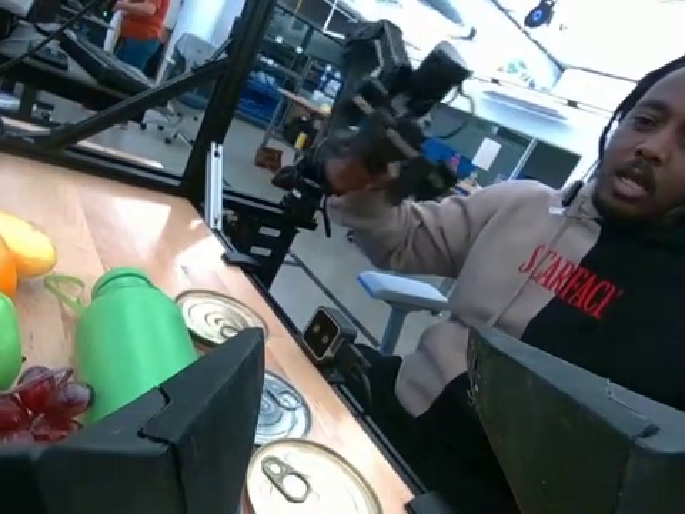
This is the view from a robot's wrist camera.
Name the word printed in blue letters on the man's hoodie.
The letters are red, not blue; they read "SCARFACE".
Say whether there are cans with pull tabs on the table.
Yes, there are.
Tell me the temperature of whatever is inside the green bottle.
I can't tell the temperature of the bottle's contents from a photo.
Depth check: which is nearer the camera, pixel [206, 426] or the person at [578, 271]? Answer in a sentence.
Pixel [206, 426] is closest.
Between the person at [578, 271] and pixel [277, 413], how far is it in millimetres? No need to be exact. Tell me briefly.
Just about 405 mm.
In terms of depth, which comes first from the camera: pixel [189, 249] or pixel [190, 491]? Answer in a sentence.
Pixel [190, 491] is closer.
